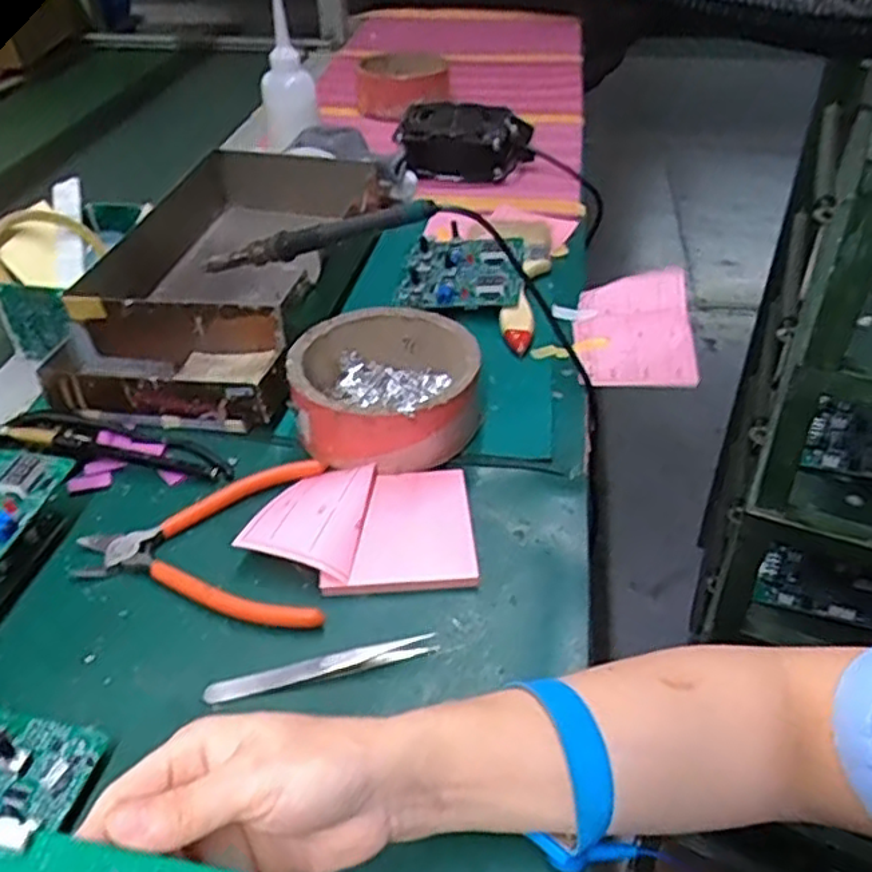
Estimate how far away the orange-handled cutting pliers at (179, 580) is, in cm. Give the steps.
Opposite edges: (73, 574), (324, 469)
Actual size across the view ≈ 15.8 cm
Size in the image = √((324 - 73)² + (574 - 469)²) = 272 px
Focal length ≈ 770 px
Distance = focal length · actual size / size in the image = 770 · 15.8 / 272 = 44.7 cm
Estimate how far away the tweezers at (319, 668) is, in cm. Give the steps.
Opposite edges: (201, 697), (430, 643)
Actual size across the view ≈ 11.7 cm
Size in the image = √((430 - 201)² + (697 - 643)²) = 235 px
Distance = focal length · actual size / size in the image = 770 · 11.7 / 235 = 38.3 cm
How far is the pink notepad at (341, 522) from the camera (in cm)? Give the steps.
Opposite edges: (232, 541), (473, 525)
Actual size across the view ≈ 14.0 cm
Size in the image = √((473 - 232)² + (541 - 525)²) = 242 px
Distance = focal length · actual size / size in the image = 770 · 14.0 / 242 = 44.5 cm
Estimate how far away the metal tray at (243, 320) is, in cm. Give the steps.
Opposite edges: (51, 405), (376, 166)
Actual size across the view ≈ 32.9 cm
Size in the image = √((376 - 51)² + (405 - 166)²) = 403 px
Distance = focal length · actual size / size in the image = 770 · 32.9 / 403 = 62.9 cm
